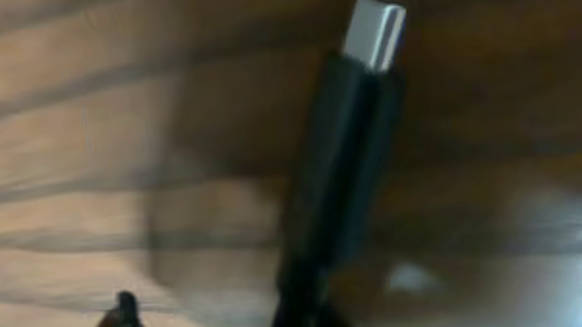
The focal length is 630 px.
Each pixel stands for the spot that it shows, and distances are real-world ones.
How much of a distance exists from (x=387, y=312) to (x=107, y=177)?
4.8 cm

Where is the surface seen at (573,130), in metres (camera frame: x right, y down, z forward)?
(0.031, -0.004, 0.074)

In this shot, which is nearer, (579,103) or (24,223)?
(579,103)

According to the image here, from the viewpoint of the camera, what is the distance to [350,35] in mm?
74

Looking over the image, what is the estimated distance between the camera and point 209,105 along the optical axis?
0.087 meters

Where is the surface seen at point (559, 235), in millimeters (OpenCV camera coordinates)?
(32, 8, 81)

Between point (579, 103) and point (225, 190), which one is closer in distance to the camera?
point (579, 103)

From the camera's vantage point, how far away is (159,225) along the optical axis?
0.101 metres

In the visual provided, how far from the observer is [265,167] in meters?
0.089

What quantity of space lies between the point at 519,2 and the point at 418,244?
0.112 ft

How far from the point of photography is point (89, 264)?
0.111 metres

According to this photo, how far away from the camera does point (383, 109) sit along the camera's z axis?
7.6cm

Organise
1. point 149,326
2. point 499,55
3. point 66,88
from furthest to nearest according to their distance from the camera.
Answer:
point 149,326
point 66,88
point 499,55

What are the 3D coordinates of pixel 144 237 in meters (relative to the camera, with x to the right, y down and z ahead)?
(-0.025, 0.012, 0.104)

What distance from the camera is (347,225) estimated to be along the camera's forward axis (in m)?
0.084

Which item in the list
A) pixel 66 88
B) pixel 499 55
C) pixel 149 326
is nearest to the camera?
pixel 499 55

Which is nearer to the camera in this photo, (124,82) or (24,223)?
(124,82)

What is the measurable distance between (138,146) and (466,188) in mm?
47

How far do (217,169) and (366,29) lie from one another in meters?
0.032

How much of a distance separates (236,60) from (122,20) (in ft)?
0.058

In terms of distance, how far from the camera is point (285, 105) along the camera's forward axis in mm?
83

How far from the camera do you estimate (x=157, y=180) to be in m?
0.097
